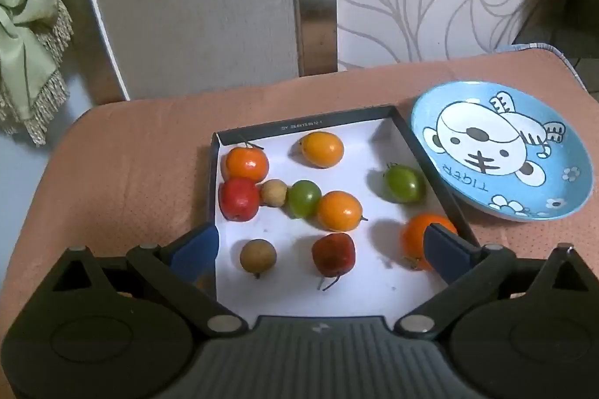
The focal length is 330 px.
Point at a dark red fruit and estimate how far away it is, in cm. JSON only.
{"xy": [333, 254], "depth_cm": 20.2}
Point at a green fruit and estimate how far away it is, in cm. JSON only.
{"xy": [403, 184], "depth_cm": 25.0}
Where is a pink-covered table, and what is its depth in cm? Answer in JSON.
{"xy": [139, 147], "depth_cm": 32.7}
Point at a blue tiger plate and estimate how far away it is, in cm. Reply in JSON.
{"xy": [580, 182], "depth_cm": 24.1}
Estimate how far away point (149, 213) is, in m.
0.259
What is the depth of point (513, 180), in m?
0.270
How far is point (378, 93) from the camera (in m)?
0.386
